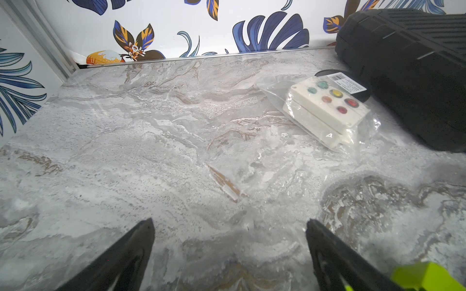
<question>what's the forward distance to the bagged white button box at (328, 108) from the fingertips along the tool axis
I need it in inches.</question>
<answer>For the fingertips to be even with the bagged white button box at (328, 108), the arm must advance 4.8 inches.</answer>
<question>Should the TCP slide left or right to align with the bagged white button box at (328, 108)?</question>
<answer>The bagged white button box at (328, 108) is positioned to the gripper's right.</answer>
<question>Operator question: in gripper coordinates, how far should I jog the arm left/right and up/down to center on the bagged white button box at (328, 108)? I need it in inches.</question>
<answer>Aligning the claw with the bagged white button box at (328, 108) in the gripper's frame takes 4.5 inches right and 1.2 inches up.</answer>
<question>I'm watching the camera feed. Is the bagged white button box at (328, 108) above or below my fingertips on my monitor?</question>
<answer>In the 2D image, the bagged white button box at (328, 108) is above the fingertips.</answer>
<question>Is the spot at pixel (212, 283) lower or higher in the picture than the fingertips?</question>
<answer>In the picture, the spot at pixel (212, 283) appears lower than the fingertips.</answer>
